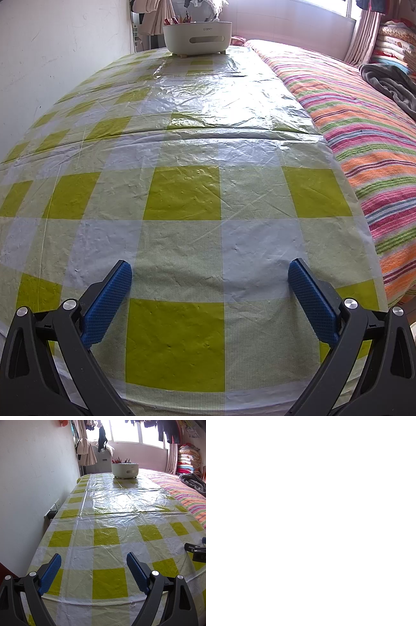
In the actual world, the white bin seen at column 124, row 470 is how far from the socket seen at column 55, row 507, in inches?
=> Around 22.7 inches, point to point.
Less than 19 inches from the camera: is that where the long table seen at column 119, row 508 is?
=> yes
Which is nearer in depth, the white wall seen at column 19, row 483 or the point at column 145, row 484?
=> The nearer one is the white wall seen at column 19, row 483.
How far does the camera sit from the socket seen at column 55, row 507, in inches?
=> Estimated at 26.2 inches.
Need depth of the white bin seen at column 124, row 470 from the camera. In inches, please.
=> Around 23.5 inches.
